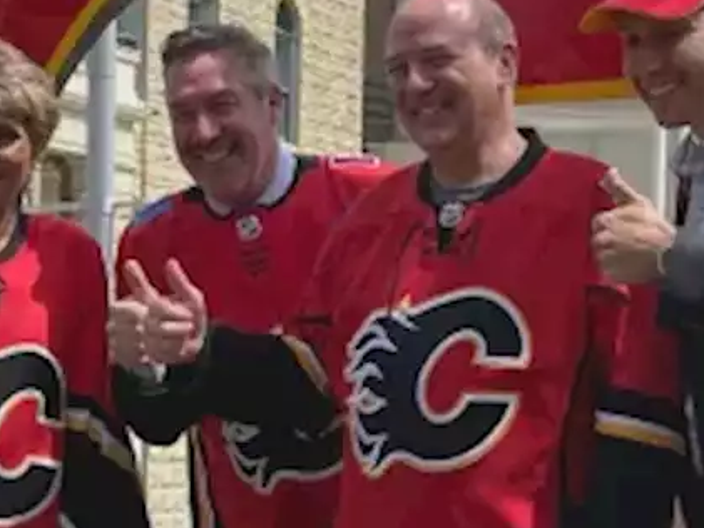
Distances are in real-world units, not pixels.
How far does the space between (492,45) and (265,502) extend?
121cm

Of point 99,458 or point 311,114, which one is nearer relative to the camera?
point 99,458

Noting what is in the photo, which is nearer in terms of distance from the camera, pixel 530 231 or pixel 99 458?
pixel 530 231

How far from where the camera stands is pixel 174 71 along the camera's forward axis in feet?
13.8

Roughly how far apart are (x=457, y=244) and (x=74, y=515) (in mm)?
1191

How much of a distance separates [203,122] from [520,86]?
24.3 inches

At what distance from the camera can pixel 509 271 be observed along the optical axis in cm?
351

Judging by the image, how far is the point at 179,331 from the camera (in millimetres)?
3887

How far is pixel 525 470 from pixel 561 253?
353 mm

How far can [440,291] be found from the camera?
11.7ft

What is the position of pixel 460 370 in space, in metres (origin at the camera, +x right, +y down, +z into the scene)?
(0.17, 0.17, 3.50)

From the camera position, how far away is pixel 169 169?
31.2 m

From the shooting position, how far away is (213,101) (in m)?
4.20

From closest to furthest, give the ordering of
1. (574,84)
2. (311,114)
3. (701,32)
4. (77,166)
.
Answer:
(701,32) → (574,84) → (77,166) → (311,114)

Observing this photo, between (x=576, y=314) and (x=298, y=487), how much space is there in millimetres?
969

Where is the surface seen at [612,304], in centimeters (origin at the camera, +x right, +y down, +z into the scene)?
(42, 7, 349)

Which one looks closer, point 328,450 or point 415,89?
point 415,89

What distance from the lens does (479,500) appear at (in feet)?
11.3

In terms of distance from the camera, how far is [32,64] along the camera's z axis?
4246 mm

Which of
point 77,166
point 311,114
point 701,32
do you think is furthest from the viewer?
point 311,114

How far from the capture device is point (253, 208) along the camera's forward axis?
4.34m

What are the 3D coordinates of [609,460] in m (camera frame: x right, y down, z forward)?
(0.40, 0.30, 3.37)

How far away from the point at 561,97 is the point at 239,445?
3.03 ft
